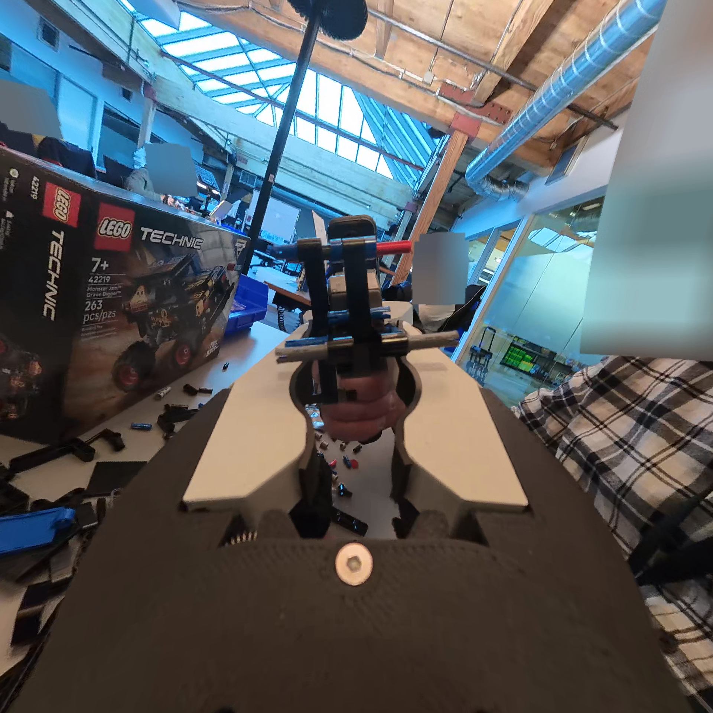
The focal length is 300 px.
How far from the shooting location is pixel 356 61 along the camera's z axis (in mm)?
3510

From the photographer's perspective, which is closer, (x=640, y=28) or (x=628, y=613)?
(x=628, y=613)

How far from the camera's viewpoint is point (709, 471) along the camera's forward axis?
206 mm

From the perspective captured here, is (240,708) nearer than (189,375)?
Yes

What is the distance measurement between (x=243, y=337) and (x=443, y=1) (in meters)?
4.068

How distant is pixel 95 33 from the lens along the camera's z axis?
179.43 inches

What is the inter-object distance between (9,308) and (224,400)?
0.729 ft

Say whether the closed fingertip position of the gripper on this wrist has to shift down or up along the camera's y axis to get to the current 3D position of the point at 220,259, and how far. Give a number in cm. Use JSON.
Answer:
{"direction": "up", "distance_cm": 10.1}

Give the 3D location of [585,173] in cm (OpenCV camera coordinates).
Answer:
(233.2, -187.0, 305.2)

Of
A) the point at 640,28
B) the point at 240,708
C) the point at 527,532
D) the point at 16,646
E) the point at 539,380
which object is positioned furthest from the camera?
the point at 539,380

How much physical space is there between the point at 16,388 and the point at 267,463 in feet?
0.858

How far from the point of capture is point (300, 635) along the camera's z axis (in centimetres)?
4.2

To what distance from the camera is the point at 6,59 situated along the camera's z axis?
171.56 inches

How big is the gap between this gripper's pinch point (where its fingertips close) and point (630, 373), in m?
0.304

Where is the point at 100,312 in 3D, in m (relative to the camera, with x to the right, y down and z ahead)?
(-0.187, -0.032, 0.218)

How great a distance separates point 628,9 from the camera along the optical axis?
1.569 meters

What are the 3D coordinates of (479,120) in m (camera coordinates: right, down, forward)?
(1.456, -2.799, 3.548)

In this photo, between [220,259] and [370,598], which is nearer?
[370,598]

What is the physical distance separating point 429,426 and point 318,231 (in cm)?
230.5

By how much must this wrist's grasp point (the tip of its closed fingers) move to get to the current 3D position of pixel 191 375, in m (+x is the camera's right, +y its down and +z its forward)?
(-0.217, 0.041, 0.243)

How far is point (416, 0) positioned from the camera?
288.0cm

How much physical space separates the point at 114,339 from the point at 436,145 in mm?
5547

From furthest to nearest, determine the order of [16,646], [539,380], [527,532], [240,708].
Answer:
1. [539,380]
2. [16,646]
3. [527,532]
4. [240,708]

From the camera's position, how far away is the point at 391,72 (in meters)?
3.485

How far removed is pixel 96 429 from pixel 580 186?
13.615 feet

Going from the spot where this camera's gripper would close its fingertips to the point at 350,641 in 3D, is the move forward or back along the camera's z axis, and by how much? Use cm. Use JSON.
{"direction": "back", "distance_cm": 11.0}

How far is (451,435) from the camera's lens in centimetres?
7.7
